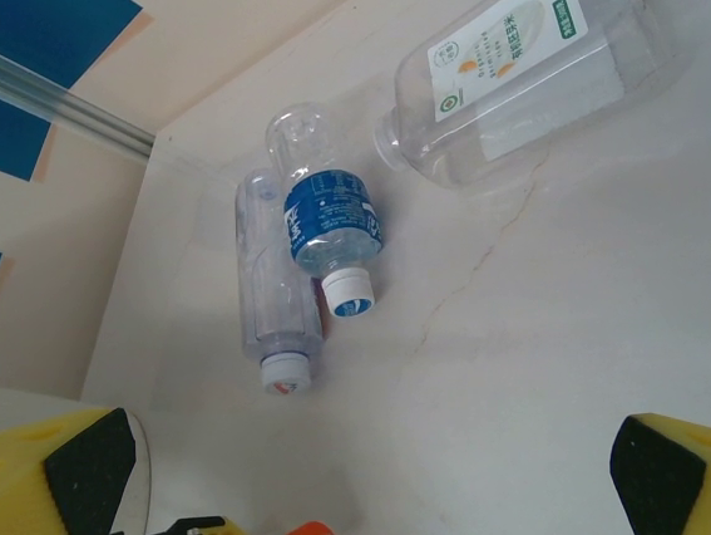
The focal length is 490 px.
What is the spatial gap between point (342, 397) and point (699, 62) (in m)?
0.273

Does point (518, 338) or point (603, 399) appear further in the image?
point (518, 338)

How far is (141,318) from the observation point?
0.594 meters

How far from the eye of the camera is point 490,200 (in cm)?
29.5

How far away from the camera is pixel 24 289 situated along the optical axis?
667 mm

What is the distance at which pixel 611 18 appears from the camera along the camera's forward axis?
0.710 ft

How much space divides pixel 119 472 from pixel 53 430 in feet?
0.052

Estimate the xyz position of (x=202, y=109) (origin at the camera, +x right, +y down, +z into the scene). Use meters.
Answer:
(-0.210, -0.216, 0.674)

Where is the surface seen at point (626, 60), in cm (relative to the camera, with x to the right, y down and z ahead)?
(12.8, -9.8, 22.7)

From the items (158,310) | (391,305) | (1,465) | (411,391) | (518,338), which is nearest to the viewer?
(1,465)

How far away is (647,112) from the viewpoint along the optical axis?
0.799 feet

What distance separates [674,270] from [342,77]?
1.093 feet

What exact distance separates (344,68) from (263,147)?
0.393ft

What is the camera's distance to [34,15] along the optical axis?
57.9cm

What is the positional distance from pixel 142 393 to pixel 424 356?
366 millimetres

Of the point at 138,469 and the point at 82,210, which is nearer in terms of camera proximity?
the point at 138,469

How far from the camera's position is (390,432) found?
293 millimetres

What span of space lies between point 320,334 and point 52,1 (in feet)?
1.693

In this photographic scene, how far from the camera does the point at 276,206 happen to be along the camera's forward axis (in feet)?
1.263

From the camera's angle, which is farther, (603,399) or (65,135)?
(65,135)

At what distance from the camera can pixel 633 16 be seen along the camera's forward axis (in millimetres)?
214

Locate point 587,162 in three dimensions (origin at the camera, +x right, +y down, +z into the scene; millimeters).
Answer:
(124, -56, 259)

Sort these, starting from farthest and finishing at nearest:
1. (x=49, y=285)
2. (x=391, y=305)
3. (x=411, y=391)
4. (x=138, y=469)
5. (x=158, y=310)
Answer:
(x=49, y=285) > (x=158, y=310) > (x=138, y=469) > (x=391, y=305) > (x=411, y=391)
